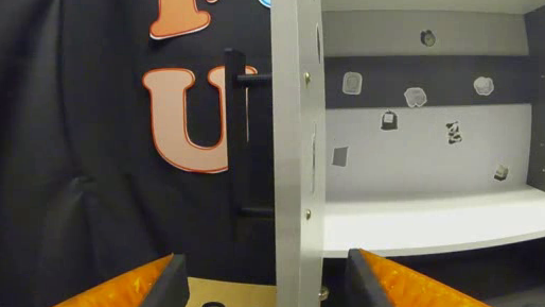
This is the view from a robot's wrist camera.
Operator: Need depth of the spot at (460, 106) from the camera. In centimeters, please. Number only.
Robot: 70.6
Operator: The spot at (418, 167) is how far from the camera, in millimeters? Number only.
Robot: 748
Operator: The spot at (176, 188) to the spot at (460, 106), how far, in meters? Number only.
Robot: 0.823
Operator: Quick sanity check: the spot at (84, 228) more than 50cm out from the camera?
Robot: Yes.
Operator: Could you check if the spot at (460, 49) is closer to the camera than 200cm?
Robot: Yes.
